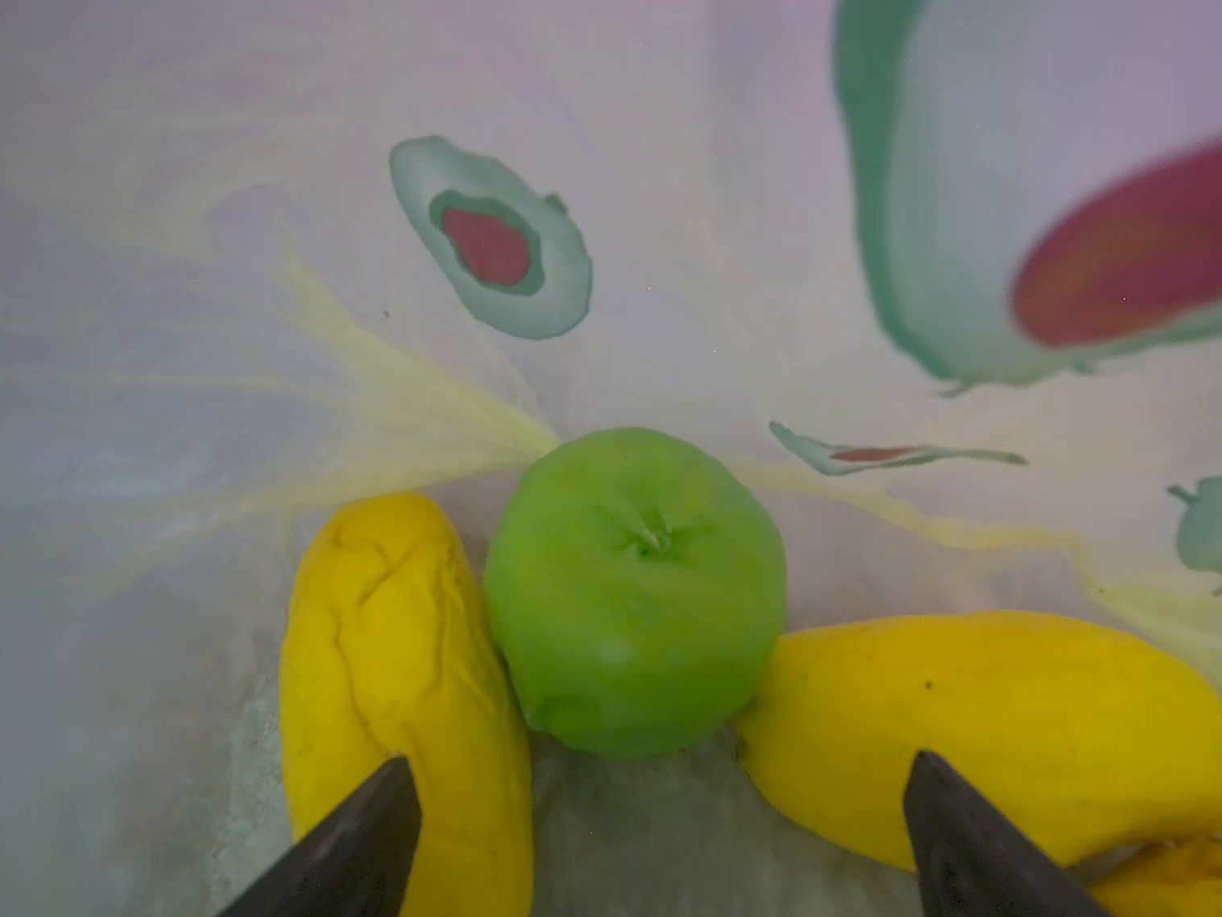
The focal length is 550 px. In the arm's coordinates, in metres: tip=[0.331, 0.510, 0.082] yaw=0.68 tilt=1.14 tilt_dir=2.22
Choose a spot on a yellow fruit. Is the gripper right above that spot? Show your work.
Yellow fruit: at (396, 657)
Spot straight below the gripper: (636, 839)
Offset right in the image ≈ -0.056 m
Offset up in the image ≈ 0.027 m
Image right, in the arm's axes = (cos(yaw), sin(yaw)) = (cos(0.68), sin(0.68)) = (0.778, 0.629)
Image up, in the arm's axes = (-sin(yaw), cos(yaw)) = (-0.629, 0.778)
Move = offset right × image right + offset up × image up = -0.056 × (0.778, 0.629) + 0.027 × (-0.629, 0.778) = (-0.061, -0.014) m
Goal = tip + move = (0.331, 0.510) + (-0.061, -0.014) = (0.270, 0.496) m
Distance to move = √((-0.061)² + (-0.014)²) = 0.063 m
Lined up (within 0.02 m)? 0.063 ≥ 0.02, so no
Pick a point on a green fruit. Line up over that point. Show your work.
Green fruit: at (637, 590)
Spot straight below the gripper: (636, 839)
Offset right in the image ≈ -0.002 m
Offset up in the image ≈ 0.035 m
Image right, in the arm's axes = (cos(yaw), sin(yaw)) = (cos(0.68), sin(0.68)) = (0.778, 0.629)
Image up, in the arm's axes = (-sin(yaw), cos(yaw)) = (-0.629, 0.778)
Move = offset right × image right + offset up × image up = -0.002 × (0.778, 0.629) + 0.035 × (-0.629, 0.778) = (-0.024, 0.026) m
Goal = tip + move = (0.331, 0.510) + (-0.024, 0.026) = (0.307, 0.536) m
Distance to move = √((-0.024)² + 0.026²) = 0.035 m
Lined up before the move (within 0.02 m)? 0.035 ≥ 0.02, so no
